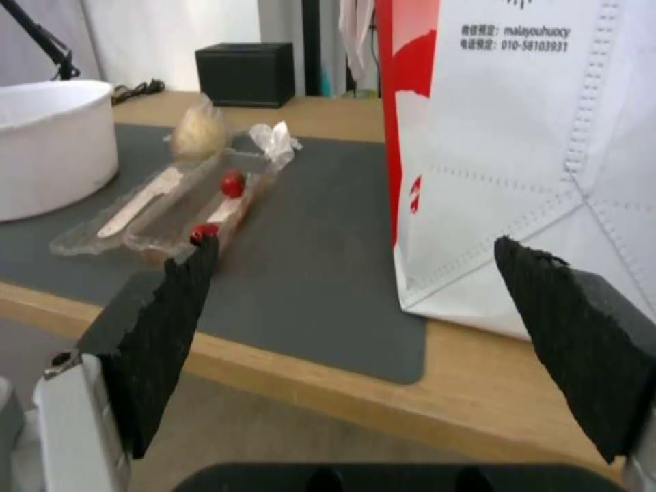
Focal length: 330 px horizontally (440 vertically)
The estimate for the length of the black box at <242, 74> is 9 inches.
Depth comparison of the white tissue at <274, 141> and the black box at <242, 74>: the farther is the black box.
